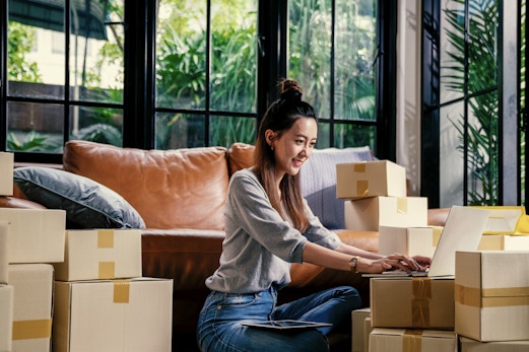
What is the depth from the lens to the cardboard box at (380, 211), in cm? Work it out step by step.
Edge pixels: (344, 213), (427, 213)
Actual size parallel to the image plane ≈ 36.8 cm
Size in the image = 427 - 344 = 83 px
Focal length ≈ 690 px
Distance = focal length * actual size / size in the image = 690 * 36.8 / 83 = 305.9 cm
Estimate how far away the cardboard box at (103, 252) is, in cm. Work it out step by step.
Edge pixels: (54, 264), (142, 261)
Actual size parallel to the image plane ≈ 27.4 cm
Size in the image = sqrt((142 - 54)^2 + (264 - 261)^2) = 88 px
Distance = focal length * actual size / size in the image = 690 * 27.4 / 88 = 214.8 cm
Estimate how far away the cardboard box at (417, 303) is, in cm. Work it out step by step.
Edge pixels: (369, 303), (454, 303)
Actual size parallel to the image plane ≈ 24.1 cm
Size in the image = 454 - 369 = 85 px
Distance = focal length * actual size / size in the image = 690 * 24.1 / 85 = 195.6 cm
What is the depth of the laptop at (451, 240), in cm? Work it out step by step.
Edge pixels: (381, 274), (489, 210)
Actual size parallel to the image plane ≈ 34.8 cm
Size in the image = sqrt((489 - 381)^2 + (274 - 210)^2) = 126 px
Distance = focal length * actual size / size in the image = 690 * 34.8 / 126 = 190.6 cm
